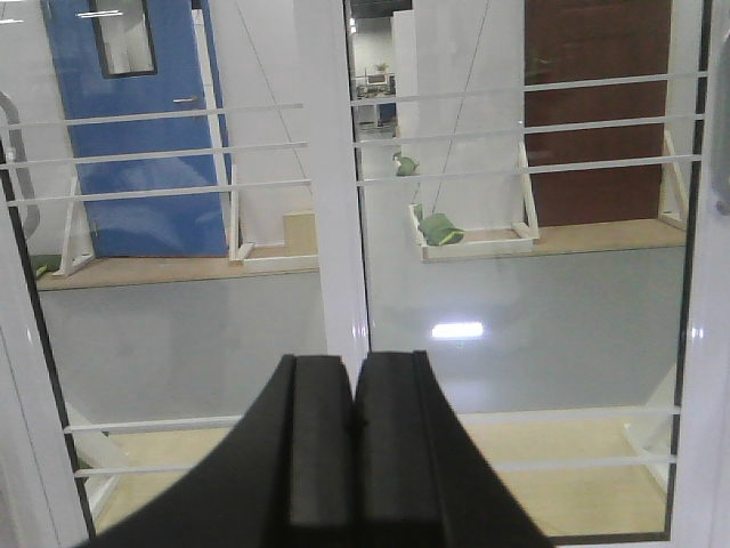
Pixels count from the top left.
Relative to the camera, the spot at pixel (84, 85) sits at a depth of 1065 millimeters.
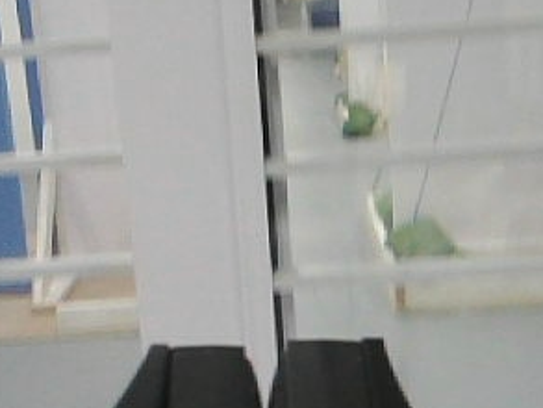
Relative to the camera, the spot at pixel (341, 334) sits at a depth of 560 millimeters.
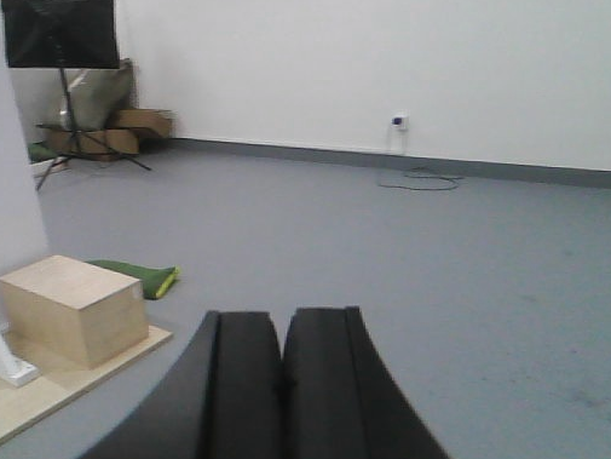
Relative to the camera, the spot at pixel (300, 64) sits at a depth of 4041 millimeters.
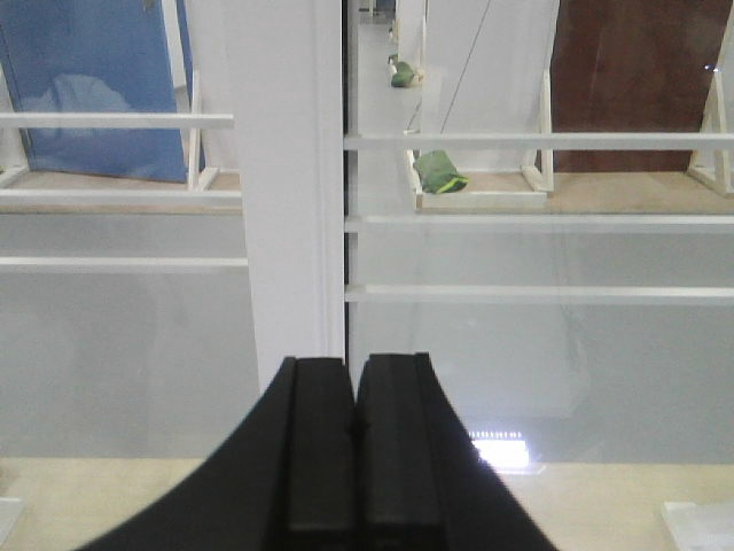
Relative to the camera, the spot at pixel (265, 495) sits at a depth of 73 millimeters.
